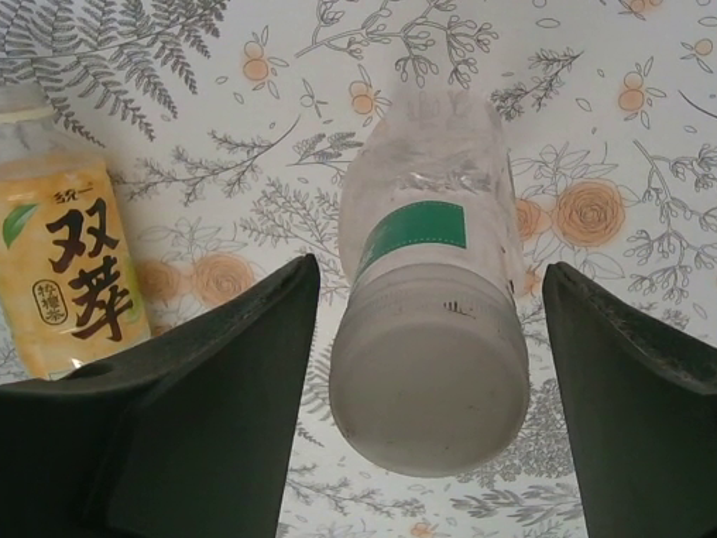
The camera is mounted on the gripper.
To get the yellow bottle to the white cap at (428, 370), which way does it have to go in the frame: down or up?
down
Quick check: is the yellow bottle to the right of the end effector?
no
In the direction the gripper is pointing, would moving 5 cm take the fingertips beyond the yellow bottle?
no
